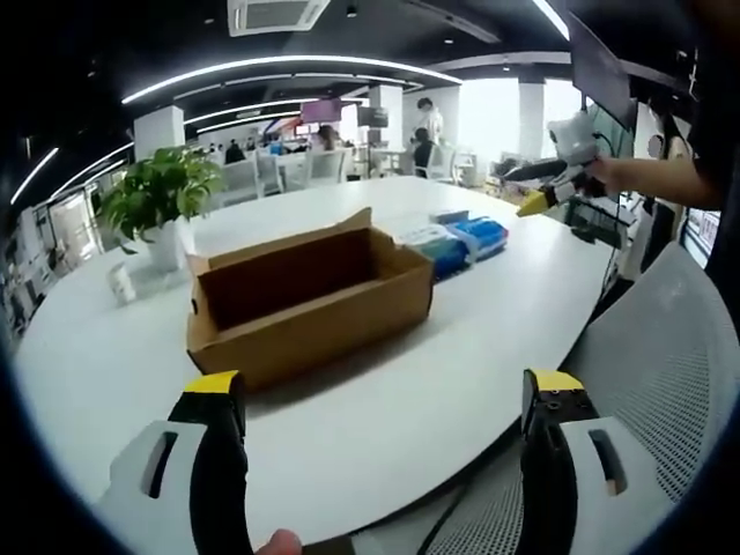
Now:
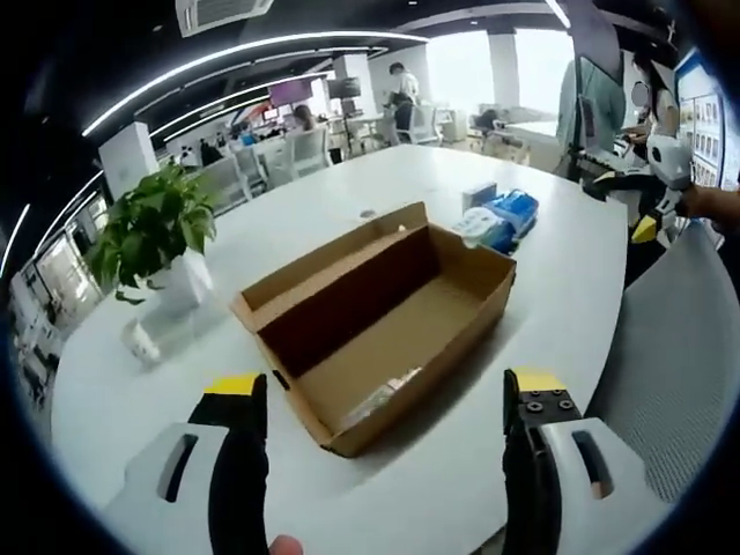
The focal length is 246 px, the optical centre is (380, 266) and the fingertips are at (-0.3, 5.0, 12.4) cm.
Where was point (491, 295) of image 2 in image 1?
[391, 280]
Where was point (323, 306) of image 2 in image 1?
[258, 275]
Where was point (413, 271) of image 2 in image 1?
[347, 268]
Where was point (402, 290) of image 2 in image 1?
[336, 283]
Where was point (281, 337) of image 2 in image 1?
[217, 287]
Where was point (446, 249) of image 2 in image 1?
[383, 253]
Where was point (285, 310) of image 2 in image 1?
[224, 266]
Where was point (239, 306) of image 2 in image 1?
[198, 262]
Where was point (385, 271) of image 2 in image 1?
[318, 258]
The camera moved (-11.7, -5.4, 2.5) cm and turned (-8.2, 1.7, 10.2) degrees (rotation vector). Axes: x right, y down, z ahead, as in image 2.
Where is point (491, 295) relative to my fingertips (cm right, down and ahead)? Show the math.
In image 1: (391, 280)
Lens distortion: too large to triangulate
Depth ≈ 24.1 cm
Right of the camera ≈ 11.9 cm
Down from the camera ≈ 3.0 cm
Offset = (right, down, depth) − fingertips = (11.9, 3.0, 24.1) − (-0.3, 5.0, 12.4) = (12.2, -2.0, 11.7) cm
Between the fingers? no
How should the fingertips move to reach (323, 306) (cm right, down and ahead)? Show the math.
In image 1: (258, 275)
Lens distortion: too large to triangulate
Depth ≈ 29.2 cm
Right of the camera ≈ -7.0 cm
Down from the camera ≈ 4.9 cm
Offset = (right, down, depth) − fingertips = (-7.0, 4.9, 29.2) − (-0.3, 5.0, 12.4) = (-6.7, -0.1, 16.8) cm
Between the fingers? no
